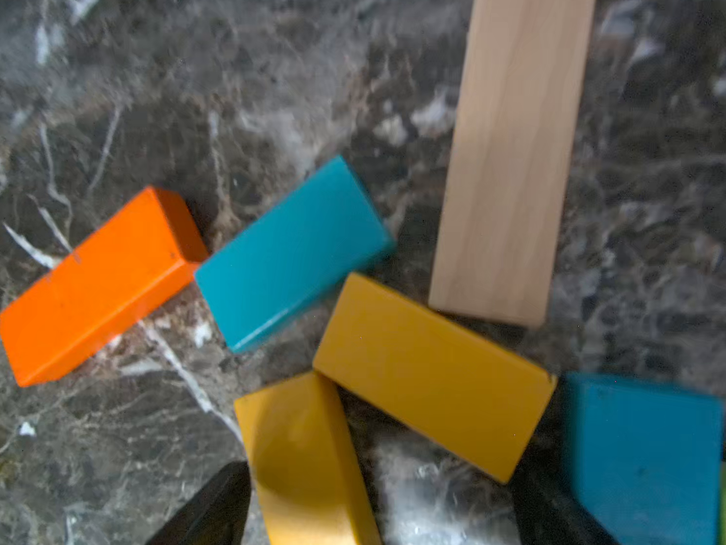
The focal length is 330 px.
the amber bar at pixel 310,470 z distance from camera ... 3.7 in
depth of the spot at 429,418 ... 3.3 in
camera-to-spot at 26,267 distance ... 6.0 in
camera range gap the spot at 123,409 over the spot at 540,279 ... 2.1 in
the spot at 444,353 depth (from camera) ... 3.3 in
